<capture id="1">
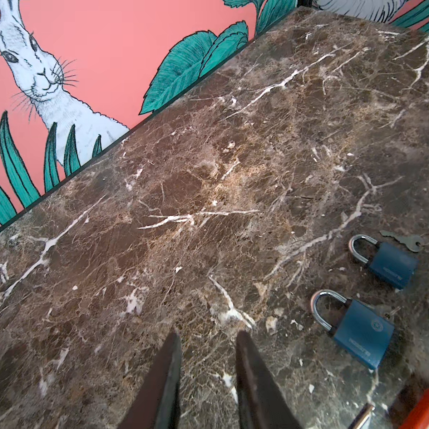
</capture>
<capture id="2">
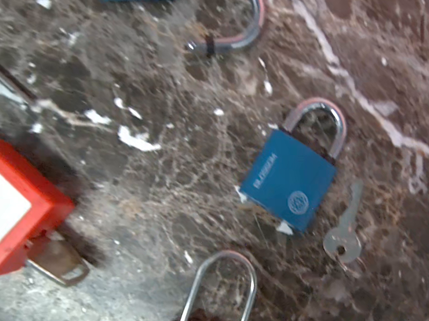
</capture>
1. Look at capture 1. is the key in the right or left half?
right
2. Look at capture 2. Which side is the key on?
right
